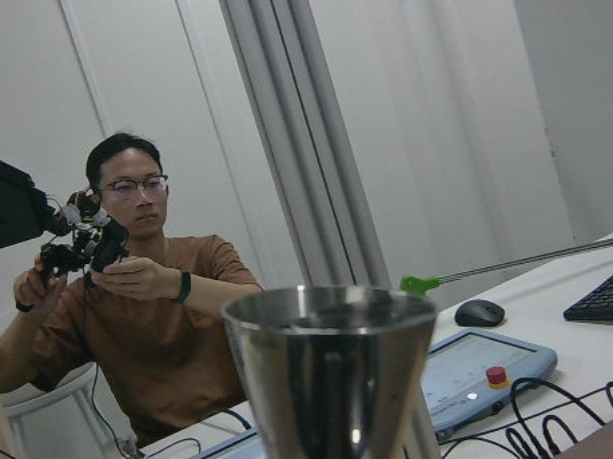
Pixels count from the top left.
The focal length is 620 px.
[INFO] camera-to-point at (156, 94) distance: 7.6 feet.
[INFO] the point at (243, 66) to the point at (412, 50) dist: 7.3 feet.
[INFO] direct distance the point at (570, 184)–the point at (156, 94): 5.2 feet.
